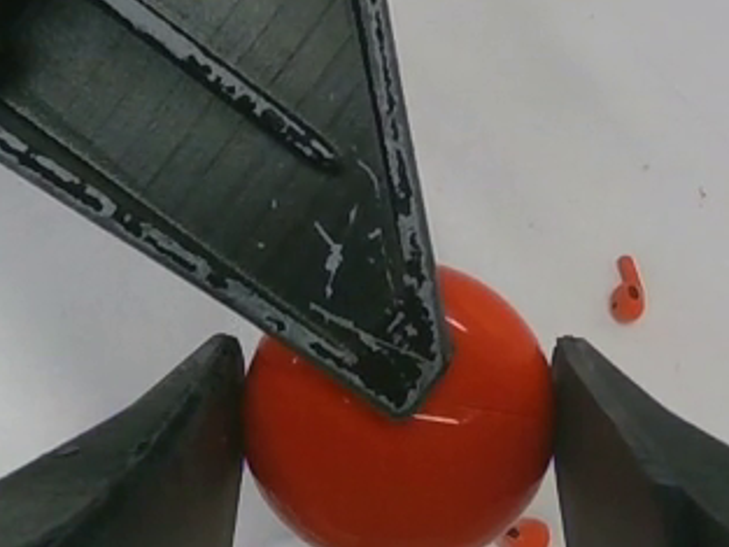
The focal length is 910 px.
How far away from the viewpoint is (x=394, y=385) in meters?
0.128

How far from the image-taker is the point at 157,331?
1.103 ft

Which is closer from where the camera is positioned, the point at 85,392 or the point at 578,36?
the point at 85,392

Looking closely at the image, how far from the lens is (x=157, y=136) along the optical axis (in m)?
0.120

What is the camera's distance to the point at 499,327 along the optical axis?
0.136 metres

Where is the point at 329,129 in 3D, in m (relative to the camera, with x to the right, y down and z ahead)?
(-0.005, -0.019, 0.122)

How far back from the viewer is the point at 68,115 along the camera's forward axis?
11.9cm

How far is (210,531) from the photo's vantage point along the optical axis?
119mm

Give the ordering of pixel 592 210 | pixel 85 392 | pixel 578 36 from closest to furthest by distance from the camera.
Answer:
pixel 85 392, pixel 592 210, pixel 578 36

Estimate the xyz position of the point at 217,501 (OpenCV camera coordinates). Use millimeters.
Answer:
(-20, 31, 124)

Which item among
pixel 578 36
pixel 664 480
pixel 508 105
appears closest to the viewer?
pixel 664 480

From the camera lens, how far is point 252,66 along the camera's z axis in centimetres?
12.0

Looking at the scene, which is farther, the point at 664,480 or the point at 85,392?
the point at 85,392

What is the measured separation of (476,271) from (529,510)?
0.098 metres

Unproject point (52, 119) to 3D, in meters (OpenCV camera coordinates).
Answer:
(-0.040, -0.020, 0.118)

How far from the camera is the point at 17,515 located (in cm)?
7.9

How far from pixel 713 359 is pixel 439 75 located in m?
0.176

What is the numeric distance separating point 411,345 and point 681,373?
0.256 meters

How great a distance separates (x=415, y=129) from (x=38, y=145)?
0.975ft

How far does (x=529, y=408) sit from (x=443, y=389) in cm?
1.4

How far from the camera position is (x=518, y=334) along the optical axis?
13.8 centimetres

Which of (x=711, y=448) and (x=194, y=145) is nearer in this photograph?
(x=711, y=448)

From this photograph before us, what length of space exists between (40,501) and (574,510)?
7.6 centimetres
